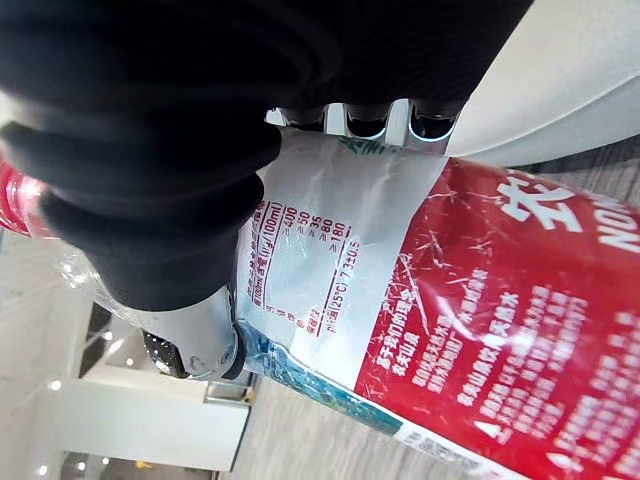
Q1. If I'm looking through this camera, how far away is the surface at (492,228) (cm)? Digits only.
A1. 7.9

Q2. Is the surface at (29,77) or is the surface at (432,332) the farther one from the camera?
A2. surface at (432,332)

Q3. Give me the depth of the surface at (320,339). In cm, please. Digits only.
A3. 8.2

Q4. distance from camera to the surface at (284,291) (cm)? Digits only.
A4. 8.3

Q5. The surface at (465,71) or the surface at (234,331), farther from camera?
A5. surface at (234,331)

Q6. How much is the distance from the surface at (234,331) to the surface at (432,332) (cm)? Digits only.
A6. 5.5

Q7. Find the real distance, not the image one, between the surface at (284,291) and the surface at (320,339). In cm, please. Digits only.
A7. 1.6

